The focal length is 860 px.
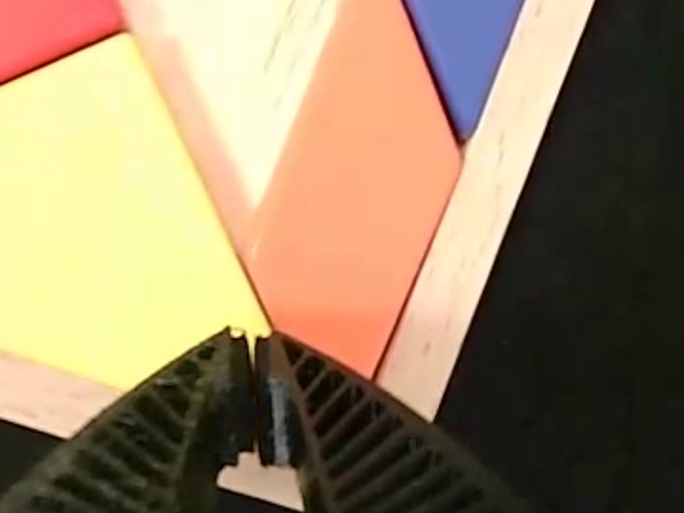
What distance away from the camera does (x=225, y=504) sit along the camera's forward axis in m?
0.144

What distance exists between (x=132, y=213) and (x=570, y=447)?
0.268 feet

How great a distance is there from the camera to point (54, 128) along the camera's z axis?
128 mm

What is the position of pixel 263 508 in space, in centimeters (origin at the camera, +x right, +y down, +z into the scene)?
(-1.3, 4.2, 14.5)

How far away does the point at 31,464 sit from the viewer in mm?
137

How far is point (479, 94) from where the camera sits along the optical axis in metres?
0.133

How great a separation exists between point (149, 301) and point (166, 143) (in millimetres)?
25

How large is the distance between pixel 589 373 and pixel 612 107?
44 millimetres

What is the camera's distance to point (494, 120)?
5.32 inches

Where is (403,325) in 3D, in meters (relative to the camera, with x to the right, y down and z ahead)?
(0.010, 0.011, 0.138)

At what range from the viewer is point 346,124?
0.432 ft

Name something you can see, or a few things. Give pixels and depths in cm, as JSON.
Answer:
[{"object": "tray", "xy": [540, 84], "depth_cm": 13.5}]

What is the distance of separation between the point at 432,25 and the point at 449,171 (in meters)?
0.022

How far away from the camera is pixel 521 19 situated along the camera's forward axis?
13.3cm

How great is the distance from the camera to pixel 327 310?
136mm
